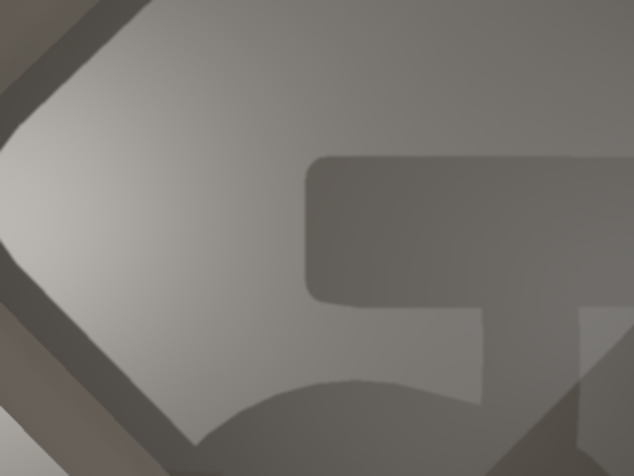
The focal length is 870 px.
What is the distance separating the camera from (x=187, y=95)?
18.6cm

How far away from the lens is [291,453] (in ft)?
0.63

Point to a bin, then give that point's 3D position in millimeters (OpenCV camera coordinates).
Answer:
(391,203), at (16, -8, 194)

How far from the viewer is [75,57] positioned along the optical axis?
18.1 cm

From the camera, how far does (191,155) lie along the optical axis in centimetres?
18.6

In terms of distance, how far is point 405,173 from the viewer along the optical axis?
0.20 metres

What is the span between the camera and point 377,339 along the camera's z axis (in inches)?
7.64

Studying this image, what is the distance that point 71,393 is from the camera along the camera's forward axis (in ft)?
0.55

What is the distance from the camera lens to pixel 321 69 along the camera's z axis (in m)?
0.19
